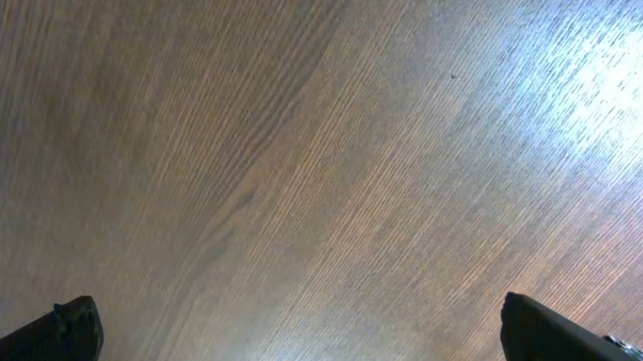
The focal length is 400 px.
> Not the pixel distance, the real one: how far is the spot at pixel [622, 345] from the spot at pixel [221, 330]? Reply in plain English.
My estimate is 340 millimeters.
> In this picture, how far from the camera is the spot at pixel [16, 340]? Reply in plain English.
Depth: 69 millimeters.
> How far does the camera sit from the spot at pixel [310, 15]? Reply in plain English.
Estimated at 253 millimeters.
